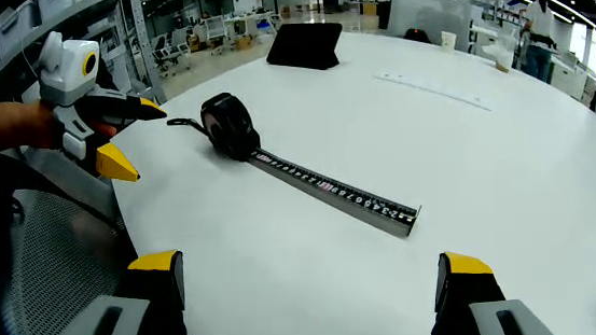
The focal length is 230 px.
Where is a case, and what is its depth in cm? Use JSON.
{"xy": [230, 125], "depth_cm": 28.7}
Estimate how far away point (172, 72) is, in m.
3.41
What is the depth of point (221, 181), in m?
0.28
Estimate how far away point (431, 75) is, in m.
0.53
